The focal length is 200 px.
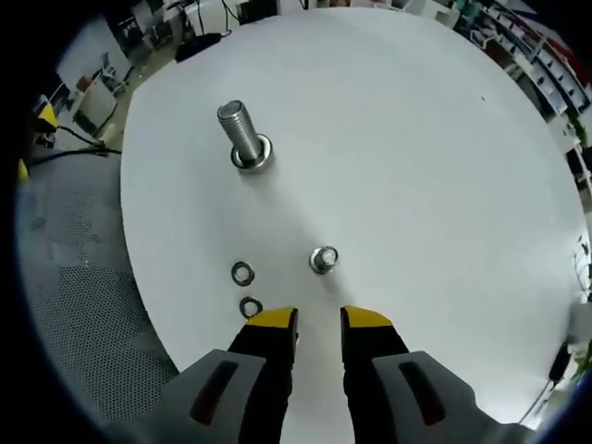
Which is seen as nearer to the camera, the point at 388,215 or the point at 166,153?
the point at 388,215

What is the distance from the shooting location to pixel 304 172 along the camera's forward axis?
0.163 metres

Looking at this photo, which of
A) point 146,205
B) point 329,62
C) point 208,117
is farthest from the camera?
point 329,62

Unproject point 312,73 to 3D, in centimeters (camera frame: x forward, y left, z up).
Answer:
(19.8, -0.5, 19.1)

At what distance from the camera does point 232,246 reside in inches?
5.89

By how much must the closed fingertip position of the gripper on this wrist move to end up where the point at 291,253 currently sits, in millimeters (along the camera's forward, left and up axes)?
(20, 24, 31)

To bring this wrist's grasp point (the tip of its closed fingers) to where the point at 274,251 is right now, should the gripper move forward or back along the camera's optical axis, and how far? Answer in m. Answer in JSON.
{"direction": "forward", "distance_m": 0.020}

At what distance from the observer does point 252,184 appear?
0.162 m

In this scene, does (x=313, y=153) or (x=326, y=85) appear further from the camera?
(x=326, y=85)

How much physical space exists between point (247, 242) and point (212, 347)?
101 millimetres

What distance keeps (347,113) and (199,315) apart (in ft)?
0.790

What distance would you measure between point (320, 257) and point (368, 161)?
0.095 metres

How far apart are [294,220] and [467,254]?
169 millimetres

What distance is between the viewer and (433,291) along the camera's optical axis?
0.446 feet

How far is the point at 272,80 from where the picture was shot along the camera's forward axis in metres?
0.197

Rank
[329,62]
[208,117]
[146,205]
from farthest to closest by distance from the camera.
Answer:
[329,62] → [208,117] → [146,205]

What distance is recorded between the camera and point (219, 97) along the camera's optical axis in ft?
0.635

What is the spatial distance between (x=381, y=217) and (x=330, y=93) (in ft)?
0.494

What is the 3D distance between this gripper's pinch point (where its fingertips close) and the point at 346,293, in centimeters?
2.1

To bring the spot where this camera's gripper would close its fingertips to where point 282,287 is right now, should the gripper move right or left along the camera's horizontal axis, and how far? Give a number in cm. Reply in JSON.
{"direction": "left", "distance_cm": 3.1}

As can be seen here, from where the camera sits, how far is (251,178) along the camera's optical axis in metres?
0.163

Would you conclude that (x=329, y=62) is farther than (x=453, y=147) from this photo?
Yes

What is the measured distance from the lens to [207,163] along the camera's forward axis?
0.169 meters

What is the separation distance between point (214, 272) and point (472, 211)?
25.5 cm

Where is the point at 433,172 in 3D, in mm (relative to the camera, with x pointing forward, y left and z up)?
(162, -125, 50)

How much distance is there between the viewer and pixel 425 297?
0.135m

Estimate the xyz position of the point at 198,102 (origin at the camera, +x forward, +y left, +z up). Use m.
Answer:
(0.195, 0.147, 0.161)
